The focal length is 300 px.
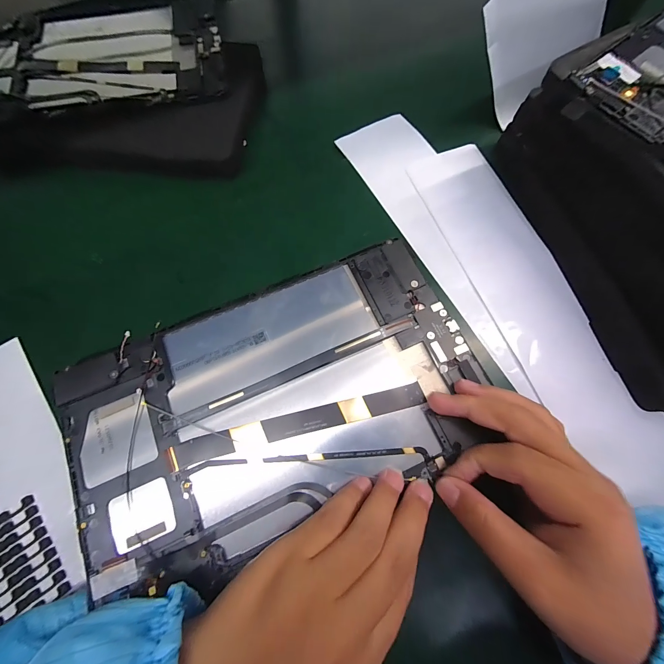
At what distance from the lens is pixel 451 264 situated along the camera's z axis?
23.4 centimetres

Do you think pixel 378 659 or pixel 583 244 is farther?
pixel 583 244

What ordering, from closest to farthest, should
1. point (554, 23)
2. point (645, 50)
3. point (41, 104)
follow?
point (645, 50) < point (554, 23) < point (41, 104)

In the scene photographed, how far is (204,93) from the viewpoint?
0.270m

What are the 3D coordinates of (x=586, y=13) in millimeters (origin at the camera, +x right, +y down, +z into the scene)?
(179, -224, 211)

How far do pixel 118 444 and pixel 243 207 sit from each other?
203 millimetres

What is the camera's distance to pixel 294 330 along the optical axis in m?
0.194

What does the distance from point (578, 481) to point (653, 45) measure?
0.812 feet

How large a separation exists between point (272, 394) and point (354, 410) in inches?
1.97

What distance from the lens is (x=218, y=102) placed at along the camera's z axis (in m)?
0.269

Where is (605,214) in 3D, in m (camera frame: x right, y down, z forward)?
(0.177, -0.076, 0.194)

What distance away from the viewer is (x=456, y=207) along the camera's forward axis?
9.84 inches

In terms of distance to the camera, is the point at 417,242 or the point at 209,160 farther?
the point at 209,160

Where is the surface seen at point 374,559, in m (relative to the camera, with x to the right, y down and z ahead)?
(0.018, 0.094, 0.123)

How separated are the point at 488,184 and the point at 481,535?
257 millimetres

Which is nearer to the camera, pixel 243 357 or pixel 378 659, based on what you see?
pixel 378 659

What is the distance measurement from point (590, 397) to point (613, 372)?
2.5 cm

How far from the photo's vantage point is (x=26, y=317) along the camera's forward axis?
8.90 inches

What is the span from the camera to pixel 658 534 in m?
0.146

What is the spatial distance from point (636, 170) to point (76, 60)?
0.460 metres

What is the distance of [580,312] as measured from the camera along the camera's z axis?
22.5 centimetres

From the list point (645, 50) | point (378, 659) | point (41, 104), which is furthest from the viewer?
point (41, 104)

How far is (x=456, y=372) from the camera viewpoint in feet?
0.610
